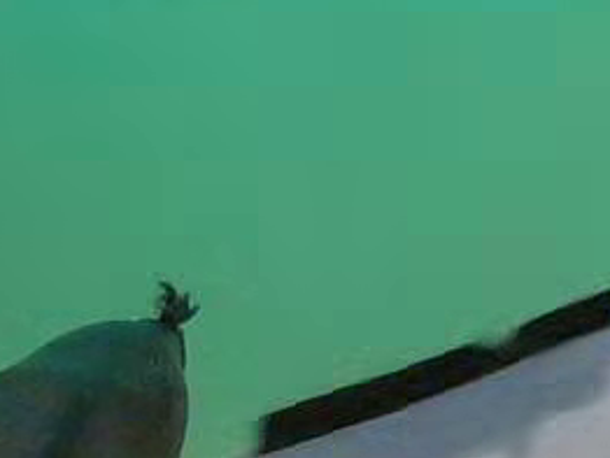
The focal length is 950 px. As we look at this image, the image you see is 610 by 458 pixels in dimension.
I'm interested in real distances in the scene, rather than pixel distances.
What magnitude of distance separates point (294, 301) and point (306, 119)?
0.200 ft

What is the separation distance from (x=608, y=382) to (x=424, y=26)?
0.175 m

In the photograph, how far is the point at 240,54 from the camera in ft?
0.947

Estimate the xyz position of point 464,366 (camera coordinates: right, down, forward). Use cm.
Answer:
(6.0, 5.1, 34.9)

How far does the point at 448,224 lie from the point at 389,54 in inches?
2.46

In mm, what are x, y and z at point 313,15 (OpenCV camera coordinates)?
(3, -64, 291)

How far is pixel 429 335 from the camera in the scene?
337mm

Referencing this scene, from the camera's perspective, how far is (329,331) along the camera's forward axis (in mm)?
325

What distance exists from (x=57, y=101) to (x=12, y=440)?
218 mm

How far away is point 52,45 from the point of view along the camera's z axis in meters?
0.275

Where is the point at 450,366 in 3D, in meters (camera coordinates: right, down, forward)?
(0.054, 0.051, 0.347)

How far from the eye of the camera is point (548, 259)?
341 millimetres

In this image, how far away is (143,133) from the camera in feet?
0.947

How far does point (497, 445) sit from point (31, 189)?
207 millimetres

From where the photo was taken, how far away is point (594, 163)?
1.092 feet

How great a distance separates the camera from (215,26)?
11.21 inches

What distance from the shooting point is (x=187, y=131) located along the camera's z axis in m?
0.292

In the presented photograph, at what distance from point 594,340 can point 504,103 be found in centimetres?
11.3
